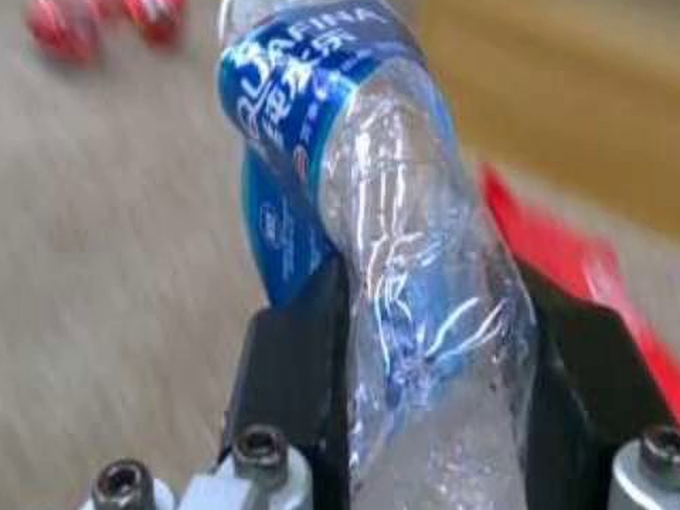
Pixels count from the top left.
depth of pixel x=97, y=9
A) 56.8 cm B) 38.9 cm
A)
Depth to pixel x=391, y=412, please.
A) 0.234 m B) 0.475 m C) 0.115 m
C)
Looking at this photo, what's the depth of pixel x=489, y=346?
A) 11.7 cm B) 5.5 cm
A)
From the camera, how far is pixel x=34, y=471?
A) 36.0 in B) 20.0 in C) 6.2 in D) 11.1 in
D)
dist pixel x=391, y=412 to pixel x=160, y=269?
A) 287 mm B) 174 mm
A)
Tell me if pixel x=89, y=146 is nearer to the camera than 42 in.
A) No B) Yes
B)
